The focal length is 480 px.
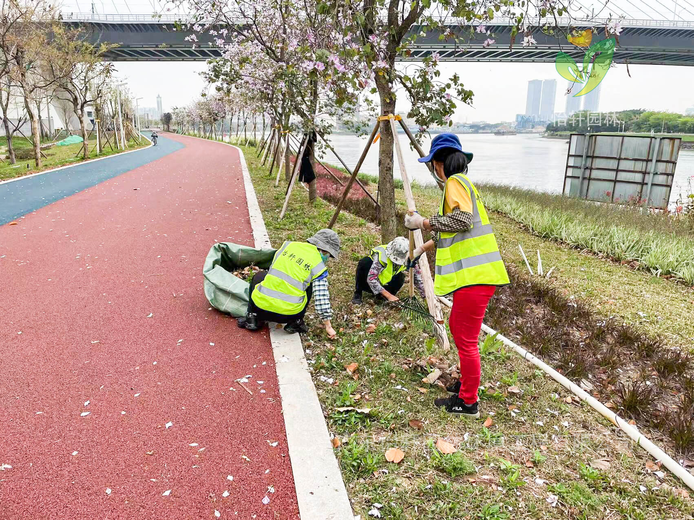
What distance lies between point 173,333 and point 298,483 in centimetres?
228

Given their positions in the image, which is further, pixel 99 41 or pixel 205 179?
pixel 99 41

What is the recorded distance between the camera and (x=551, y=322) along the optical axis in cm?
515

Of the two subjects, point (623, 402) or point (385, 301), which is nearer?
point (623, 402)

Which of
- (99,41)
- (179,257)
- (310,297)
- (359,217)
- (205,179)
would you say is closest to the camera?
(310,297)

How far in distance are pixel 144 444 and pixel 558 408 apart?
2818mm

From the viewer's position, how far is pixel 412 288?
4.74 m

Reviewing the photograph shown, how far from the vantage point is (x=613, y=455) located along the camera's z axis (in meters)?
3.00

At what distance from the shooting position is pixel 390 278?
504 centimetres

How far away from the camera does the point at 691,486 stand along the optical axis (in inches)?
107

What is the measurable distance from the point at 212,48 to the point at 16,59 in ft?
46.3

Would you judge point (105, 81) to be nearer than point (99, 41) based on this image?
Yes

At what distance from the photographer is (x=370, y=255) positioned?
5.17 metres

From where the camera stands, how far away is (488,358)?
417 cm

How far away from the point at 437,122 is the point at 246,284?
10.2 ft

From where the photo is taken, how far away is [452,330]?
3229 mm

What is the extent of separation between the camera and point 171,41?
107 feet

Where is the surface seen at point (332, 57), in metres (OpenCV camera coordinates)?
(-0.13, -1.90, 4.50)

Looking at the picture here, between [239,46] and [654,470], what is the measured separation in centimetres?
1140

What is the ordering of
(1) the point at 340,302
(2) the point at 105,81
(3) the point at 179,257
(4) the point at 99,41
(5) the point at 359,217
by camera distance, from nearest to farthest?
(1) the point at 340,302
(3) the point at 179,257
(5) the point at 359,217
(2) the point at 105,81
(4) the point at 99,41

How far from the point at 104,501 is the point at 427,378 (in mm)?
2282

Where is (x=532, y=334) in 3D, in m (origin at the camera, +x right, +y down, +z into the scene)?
(1.82, 0.73, 4.73)

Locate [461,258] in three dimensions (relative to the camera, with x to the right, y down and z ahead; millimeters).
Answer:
(736, -12, 3096)
